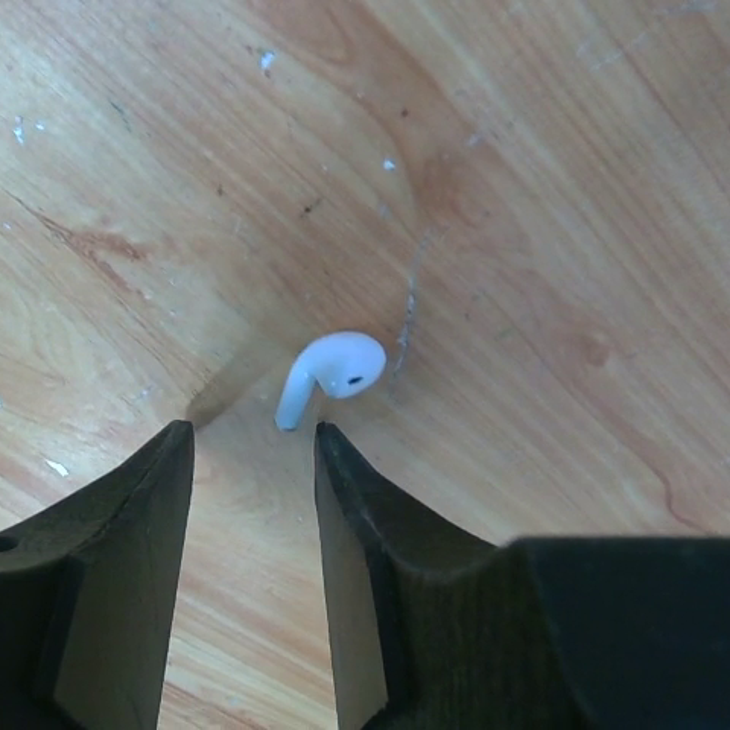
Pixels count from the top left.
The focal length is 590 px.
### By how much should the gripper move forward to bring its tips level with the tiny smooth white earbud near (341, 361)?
Approximately 0.8 cm.

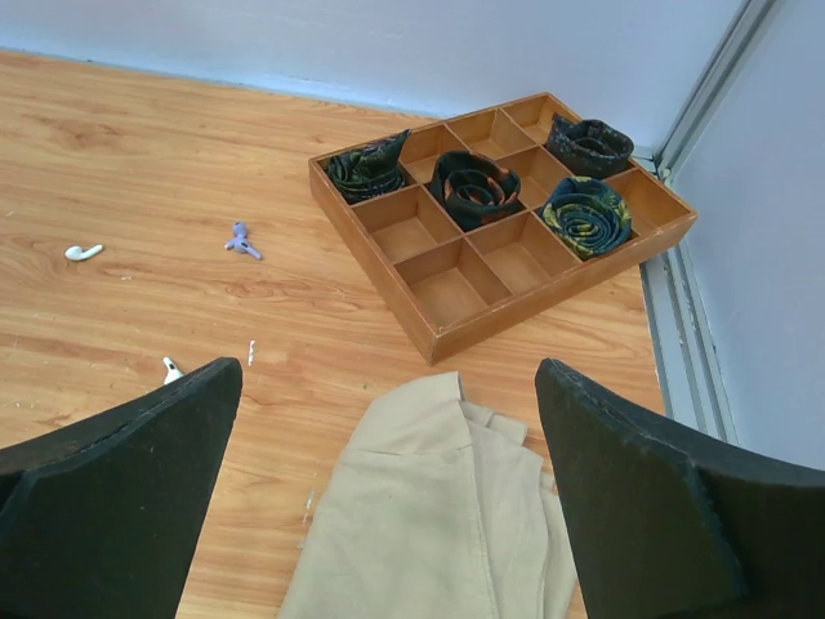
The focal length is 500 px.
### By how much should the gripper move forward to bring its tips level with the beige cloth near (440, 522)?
Approximately 2.4 cm.

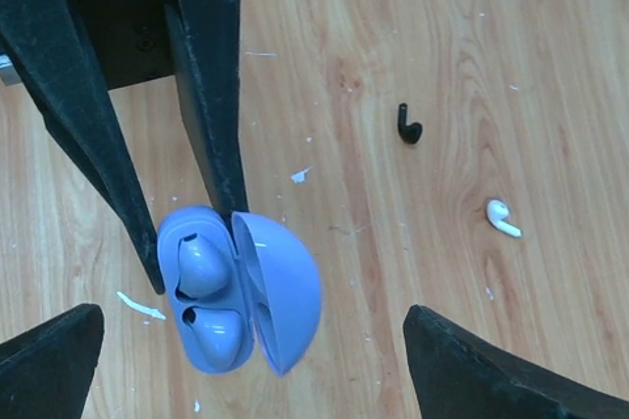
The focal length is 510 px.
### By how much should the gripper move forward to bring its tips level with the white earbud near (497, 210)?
Approximately 17.9 cm.

